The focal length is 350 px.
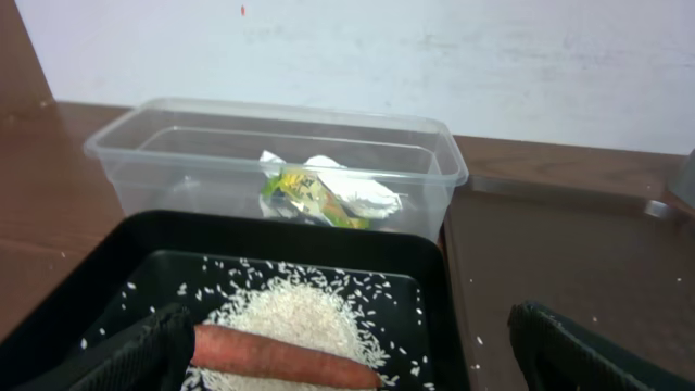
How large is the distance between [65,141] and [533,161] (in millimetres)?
693

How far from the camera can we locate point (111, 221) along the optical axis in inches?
14.29

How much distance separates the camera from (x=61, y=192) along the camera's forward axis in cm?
39.7

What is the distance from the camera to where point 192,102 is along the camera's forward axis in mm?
398

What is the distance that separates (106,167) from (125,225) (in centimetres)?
5.2

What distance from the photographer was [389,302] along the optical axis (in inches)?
11.60

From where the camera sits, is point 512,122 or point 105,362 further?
point 512,122

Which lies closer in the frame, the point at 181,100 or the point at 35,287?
the point at 35,287

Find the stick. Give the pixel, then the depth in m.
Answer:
(289, 358), 0.222 m

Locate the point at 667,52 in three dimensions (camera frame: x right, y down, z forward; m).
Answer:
(0.471, -0.213, 0.520)

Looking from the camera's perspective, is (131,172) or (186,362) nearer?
(186,362)

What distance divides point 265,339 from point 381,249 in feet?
0.411

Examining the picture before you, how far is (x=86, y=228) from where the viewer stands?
1.152 feet

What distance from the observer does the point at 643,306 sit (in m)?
0.309

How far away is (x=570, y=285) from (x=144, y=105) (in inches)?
18.15

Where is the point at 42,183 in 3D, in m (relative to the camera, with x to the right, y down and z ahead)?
(-0.362, -0.016, 0.412)

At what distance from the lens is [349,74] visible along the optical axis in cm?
56.7

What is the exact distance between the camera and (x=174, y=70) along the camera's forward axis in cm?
58.0
